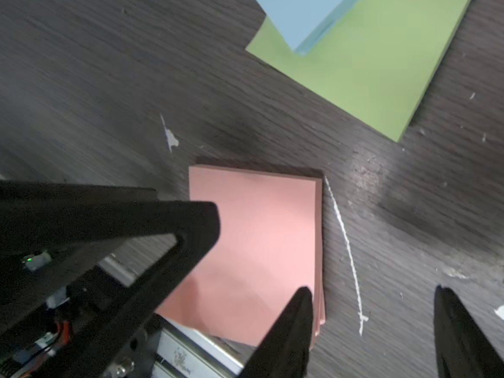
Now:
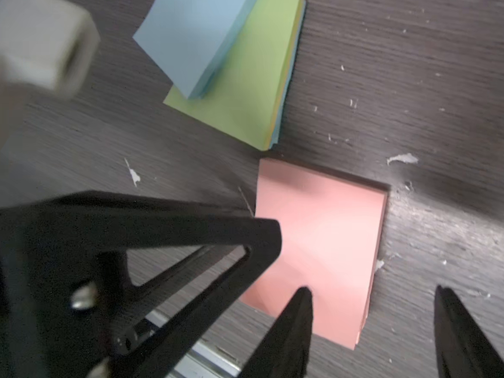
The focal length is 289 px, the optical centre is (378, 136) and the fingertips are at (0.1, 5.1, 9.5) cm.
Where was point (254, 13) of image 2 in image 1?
out of view
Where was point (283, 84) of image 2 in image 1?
[442, 54]
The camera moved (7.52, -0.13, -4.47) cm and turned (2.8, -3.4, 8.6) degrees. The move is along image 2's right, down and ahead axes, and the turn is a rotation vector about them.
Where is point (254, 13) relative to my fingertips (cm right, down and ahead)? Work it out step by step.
In image 1: out of view, so can't triangulate
Estimated depth ≈ 15.0 cm
Right of the camera ≈ -6.4 cm
Down from the camera ≈ -6.0 cm
From the fingertips = (right, down, depth) − fingertips = (-6.4, -6.0, 15.0) − (0.1, 5.1, 9.5) = (-6.5, -11.1, 5.5) cm
Between the fingers? no
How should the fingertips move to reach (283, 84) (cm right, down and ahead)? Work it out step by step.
In image 1: (442, 54)
Lens distortion: small
With the camera's turn undone = (442, 54) rotated by (-2.8, 3.4, -8.6) degrees = (447, 58)
Shift in x = 447 − 283 = 164 px
Pixels from centre = 447 − 378 = 69 px
Depth = (focal length × move right − pixels from centre × move ahead) / shift = (289 × 7.52 − 69 × (-4.47)) / 164 = (2173.28 − (-308.43)) / 164 = 2481.71 / 164 = 15.1 cm
Right of the camera ≈ -4.9 cm
Down from the camera ≈ -2.5 cm
From the fingertips = (right, down, depth) − fingertips = (-4.9, -2.5, 15.1) − (0.1, 5.1, 9.5) = (-5.0, -7.6, 5.6) cm
Between the fingers? no
